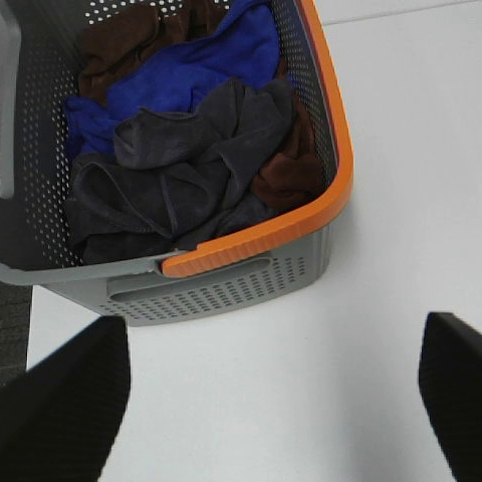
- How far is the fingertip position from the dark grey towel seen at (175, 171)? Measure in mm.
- ~365 millimetres
